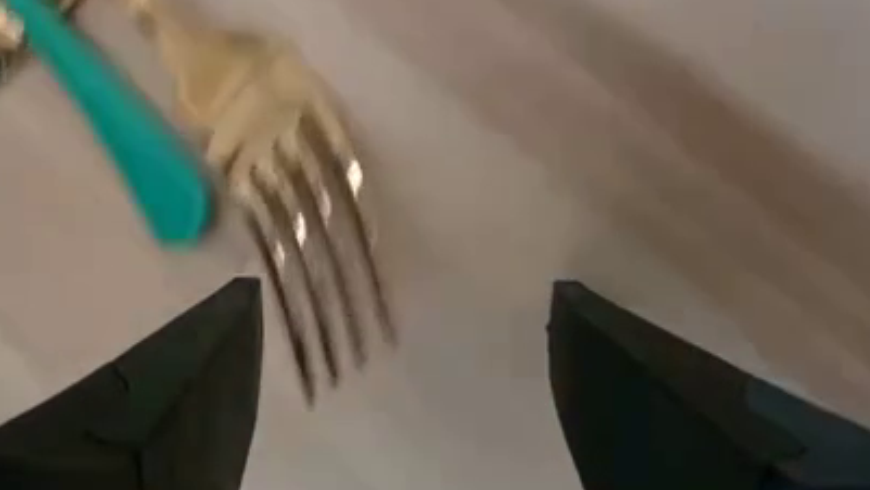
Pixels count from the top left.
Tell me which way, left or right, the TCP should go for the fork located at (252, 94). To center on the fork located at (252, 94), the arm must translate left.
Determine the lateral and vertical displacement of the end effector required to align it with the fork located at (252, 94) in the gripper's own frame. The in-plane displacement from the gripper axis to the fork located at (252, 94) amounts to 2.7 cm to the left and 2.5 cm up.
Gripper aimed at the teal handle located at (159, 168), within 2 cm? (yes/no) no
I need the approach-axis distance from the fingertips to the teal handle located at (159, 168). The forward offset of the teal handle located at (159, 168) from the gripper's fingertips along the gripper's pointing direction is 3.7 cm.
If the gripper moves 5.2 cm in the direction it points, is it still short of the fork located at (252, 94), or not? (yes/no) no
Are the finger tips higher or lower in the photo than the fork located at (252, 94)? In the photo, the finger tips appear lower than the fork located at (252, 94).
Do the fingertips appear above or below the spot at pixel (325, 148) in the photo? The fingertips appear below the spot at pixel (325, 148) in the photo.
